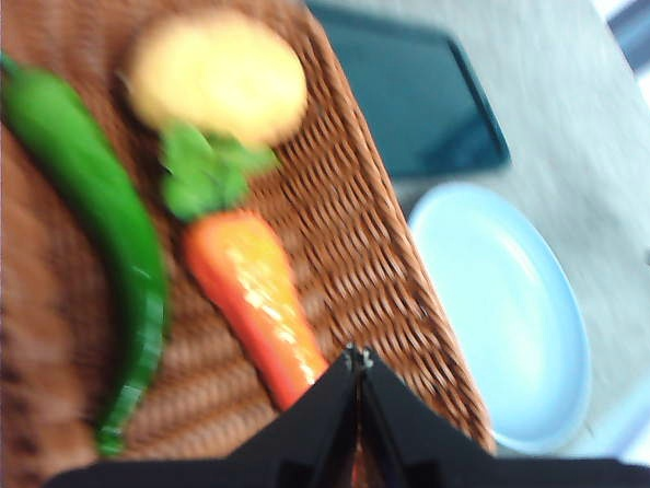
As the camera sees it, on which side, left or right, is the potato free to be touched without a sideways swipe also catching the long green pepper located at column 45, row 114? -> Right.
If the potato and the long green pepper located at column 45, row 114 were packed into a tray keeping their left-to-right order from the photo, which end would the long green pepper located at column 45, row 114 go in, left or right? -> Left.
